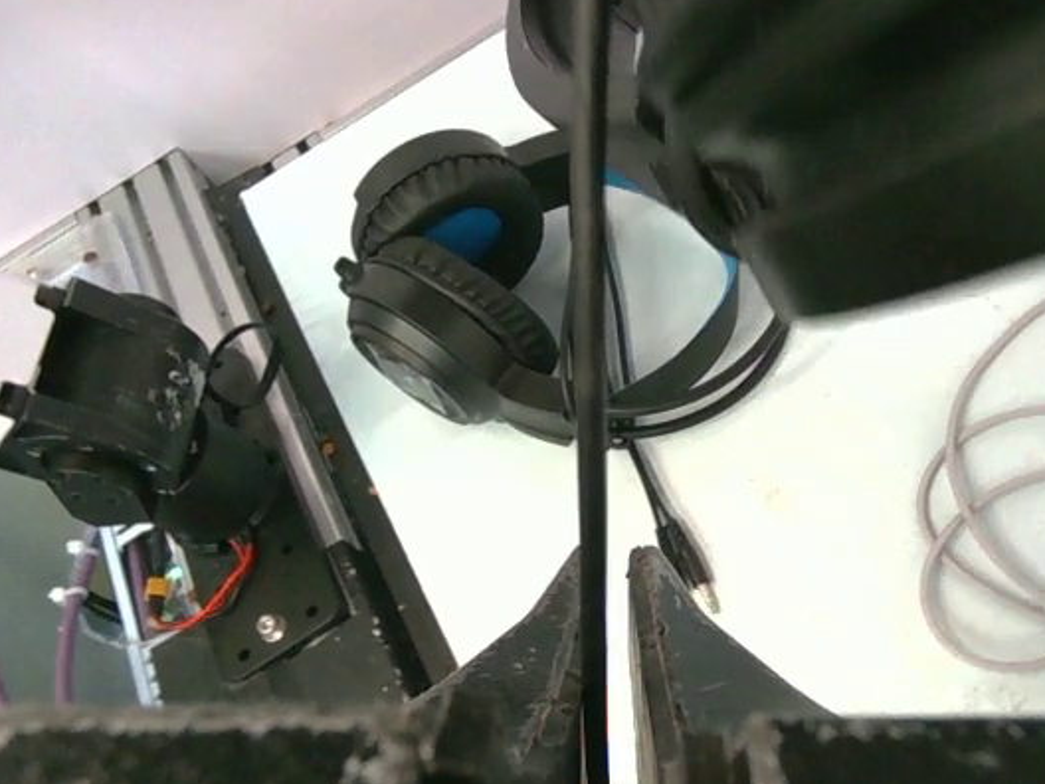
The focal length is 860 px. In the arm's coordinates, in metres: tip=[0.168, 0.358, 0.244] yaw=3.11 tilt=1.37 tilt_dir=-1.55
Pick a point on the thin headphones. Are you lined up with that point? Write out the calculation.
Thin headphones: pixel (454, 196)
Spot straight below the gripper: (764, 761)
Offset right in the image ≈ -0.115 m
Offset up in the image ≈ 0.246 m
Image right, in the arm's axes = (cos(yaw), sin(yaw)) = (cos(3.11), sin(3.11)) = (-1.000, 0.032)
Image up, in the arm's axes = (-sin(yaw), cos(yaw)) = (-0.032, -1.000)
Move = offset right · image right + offset up · image up = -0.115 · (-1.000, 0.032) + 0.246 · (-0.032, -1.000) = (0.107, -0.250) m
New position = tip + move = (0.168, 0.358) + (0.107, -0.250) = (0.275, 0.108) m
Distance to move = √(0.107² + (-0.250)²) = 0.272 m
Lined up (within 0.02 m)? 0.272 ≥ 0.02, so no
